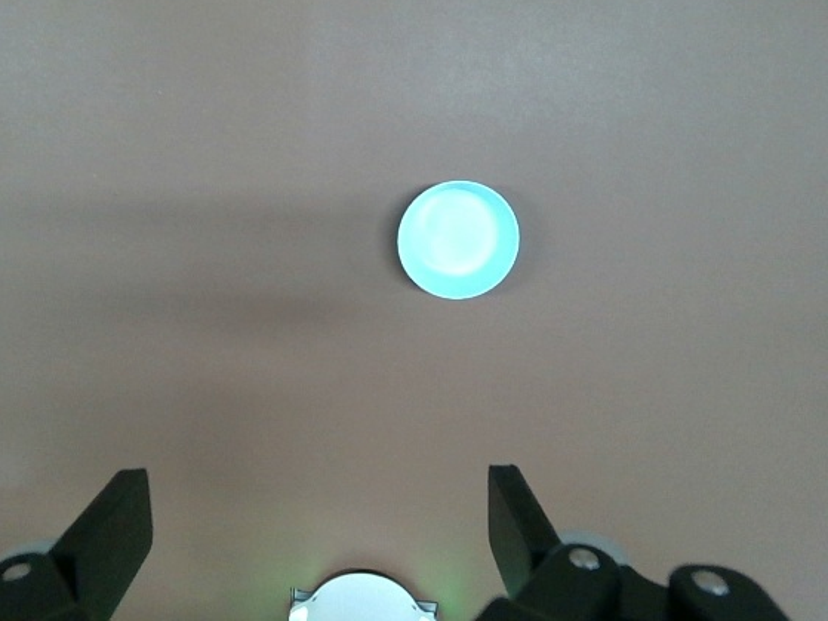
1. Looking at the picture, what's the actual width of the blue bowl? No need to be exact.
122 millimetres.
